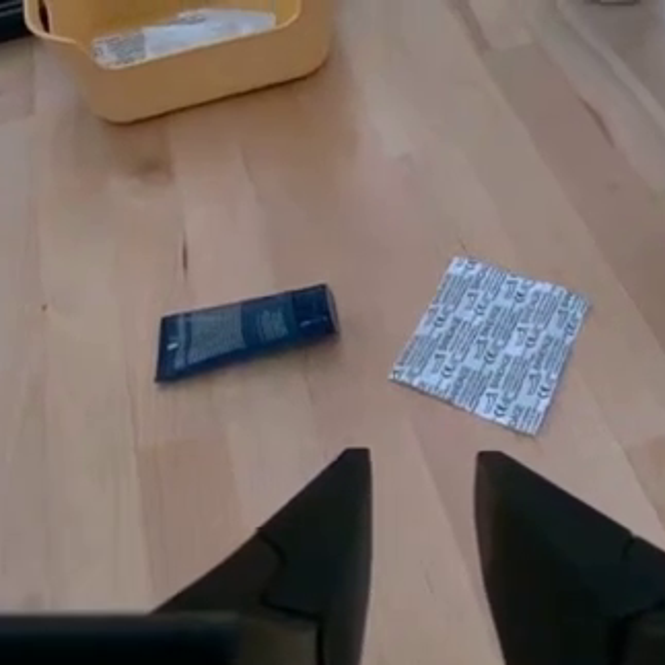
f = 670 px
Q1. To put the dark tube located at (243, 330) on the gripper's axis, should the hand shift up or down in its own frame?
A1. down

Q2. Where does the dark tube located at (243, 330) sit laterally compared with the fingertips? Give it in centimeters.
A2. left 7.8 cm

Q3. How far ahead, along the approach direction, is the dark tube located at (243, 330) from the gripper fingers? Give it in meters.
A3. about 0.247 m

